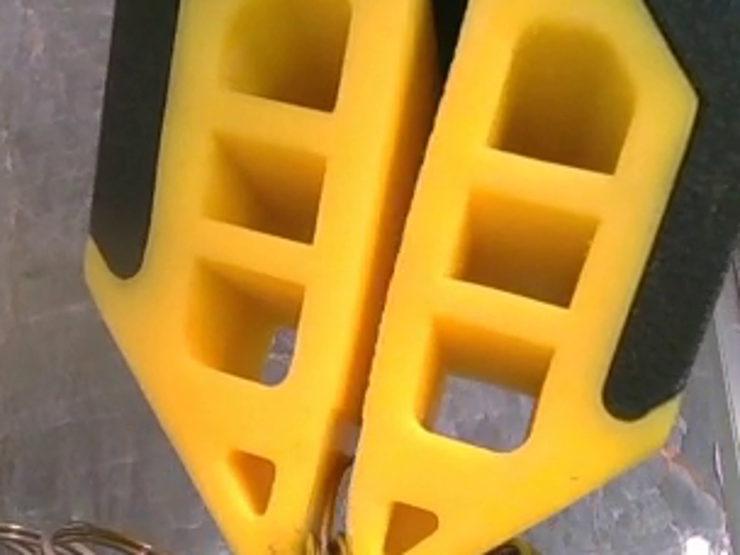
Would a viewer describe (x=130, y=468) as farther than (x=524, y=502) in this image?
Yes

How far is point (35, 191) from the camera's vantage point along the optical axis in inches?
14.00

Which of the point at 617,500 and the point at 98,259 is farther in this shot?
the point at 617,500

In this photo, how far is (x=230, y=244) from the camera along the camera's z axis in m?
0.084

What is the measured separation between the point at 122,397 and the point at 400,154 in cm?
23.8

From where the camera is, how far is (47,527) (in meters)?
0.273

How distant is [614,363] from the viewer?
7.8 cm

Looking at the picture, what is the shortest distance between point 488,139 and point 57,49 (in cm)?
36.7

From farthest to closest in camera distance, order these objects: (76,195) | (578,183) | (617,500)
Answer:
(76,195)
(617,500)
(578,183)

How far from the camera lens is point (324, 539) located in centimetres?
8.7

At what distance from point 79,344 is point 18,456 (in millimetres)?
44

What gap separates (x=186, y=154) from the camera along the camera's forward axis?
3.30 inches

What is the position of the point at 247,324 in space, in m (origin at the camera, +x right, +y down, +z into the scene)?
(-0.012, 0.005, 0.093)

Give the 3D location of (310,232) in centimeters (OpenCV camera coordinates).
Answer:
(-0.6, -0.4, 9.3)

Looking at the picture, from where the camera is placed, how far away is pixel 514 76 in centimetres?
7.9

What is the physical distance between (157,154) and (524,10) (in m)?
0.033

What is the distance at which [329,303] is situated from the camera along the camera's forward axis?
3.24 inches

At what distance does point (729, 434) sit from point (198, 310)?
0.250 m

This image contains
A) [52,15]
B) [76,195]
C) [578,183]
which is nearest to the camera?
[578,183]

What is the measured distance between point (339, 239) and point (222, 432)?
0.068ft

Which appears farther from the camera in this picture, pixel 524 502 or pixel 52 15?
pixel 52 15

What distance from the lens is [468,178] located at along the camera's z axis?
7.9 cm

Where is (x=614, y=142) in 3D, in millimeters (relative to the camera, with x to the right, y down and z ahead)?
(20, -11, 80)
